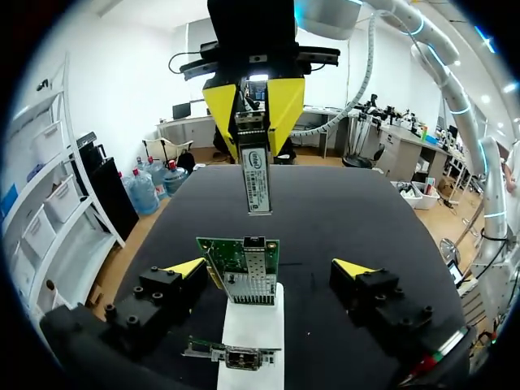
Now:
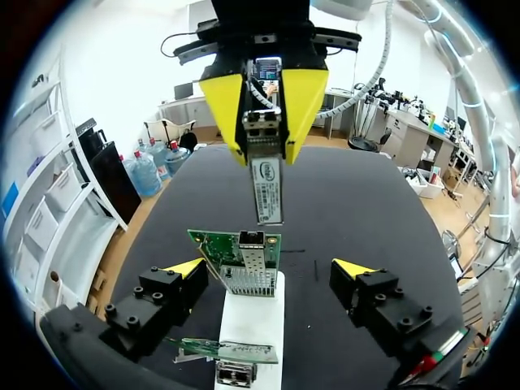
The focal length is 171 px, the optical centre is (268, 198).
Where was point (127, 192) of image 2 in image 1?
[125, 209]
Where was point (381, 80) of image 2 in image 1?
[373, 96]
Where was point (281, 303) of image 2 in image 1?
[281, 311]
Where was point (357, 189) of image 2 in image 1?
[351, 203]
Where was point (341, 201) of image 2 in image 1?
[336, 215]
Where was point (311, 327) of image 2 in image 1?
[311, 333]
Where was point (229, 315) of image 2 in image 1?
[231, 323]
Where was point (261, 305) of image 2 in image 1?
[261, 312]
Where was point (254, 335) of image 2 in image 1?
[256, 341]
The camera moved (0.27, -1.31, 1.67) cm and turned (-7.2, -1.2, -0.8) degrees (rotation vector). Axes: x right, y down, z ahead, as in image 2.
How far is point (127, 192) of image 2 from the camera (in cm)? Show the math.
In image 1: (125, 209)
Lens distortion: too large to triangulate
Depth ≈ 122.2 cm
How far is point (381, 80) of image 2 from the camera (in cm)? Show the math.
In image 1: (373, 96)
Lens distortion: too large to triangulate
Depth ≈ 133.5 cm
